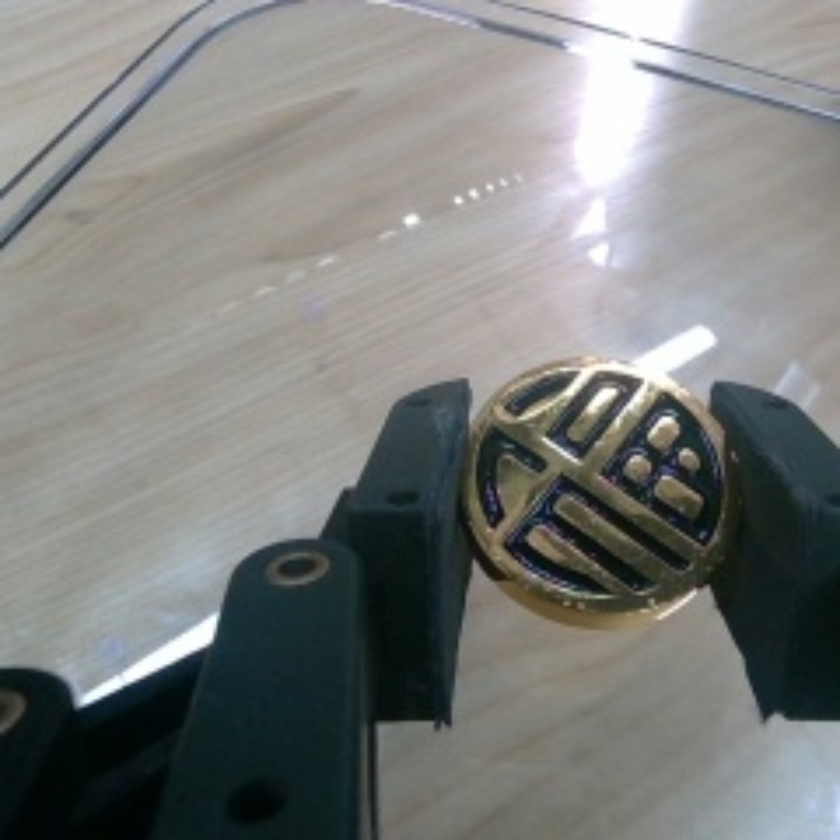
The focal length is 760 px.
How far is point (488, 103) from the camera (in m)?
0.246
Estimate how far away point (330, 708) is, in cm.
5.4
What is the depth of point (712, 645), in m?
0.159
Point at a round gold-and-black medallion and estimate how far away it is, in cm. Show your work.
Location: (600, 491)
Edges: (591, 358), (604, 617)
Apparent size = √((604 − 591)² + (617 − 358)²) = 259 px
Real size ≈ 3.3 cm
Depth = focal length × real size / apparent size = 760 × 3.3 / 259 = 9.7 cm
